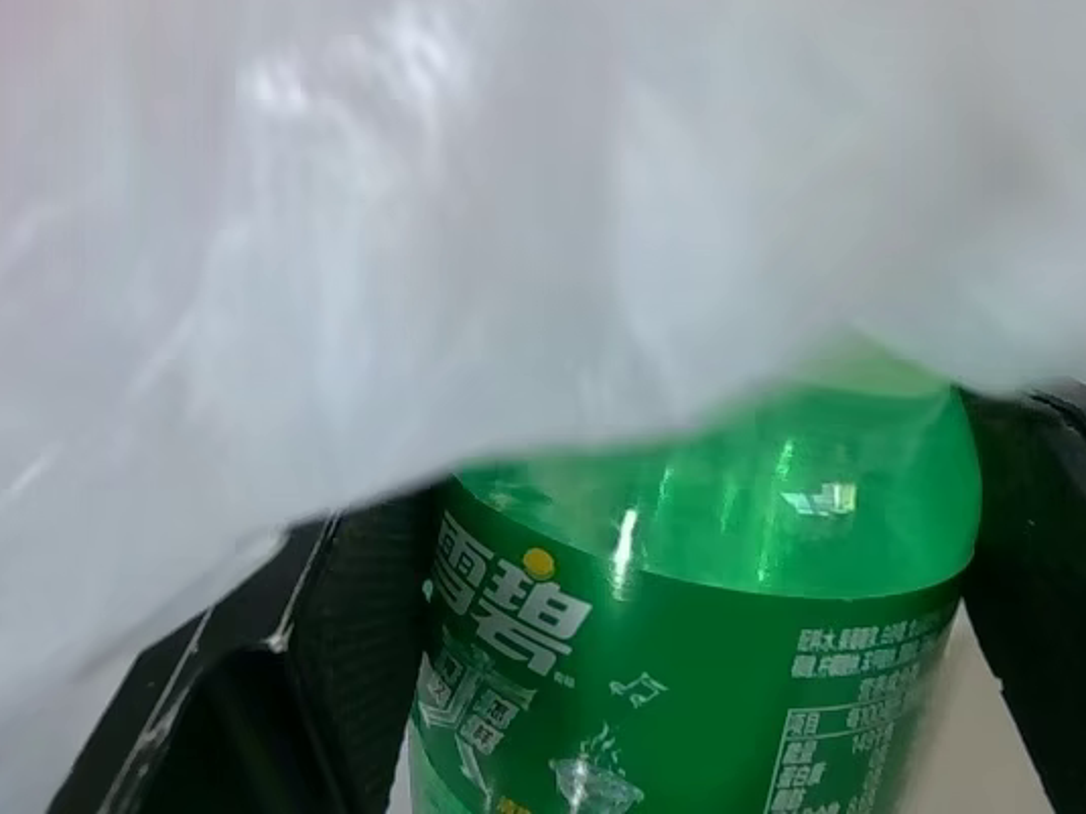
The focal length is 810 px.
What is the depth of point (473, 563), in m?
0.075
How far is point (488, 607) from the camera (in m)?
0.075
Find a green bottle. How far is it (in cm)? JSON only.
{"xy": [699, 622], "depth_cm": 6.8}
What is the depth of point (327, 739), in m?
0.066
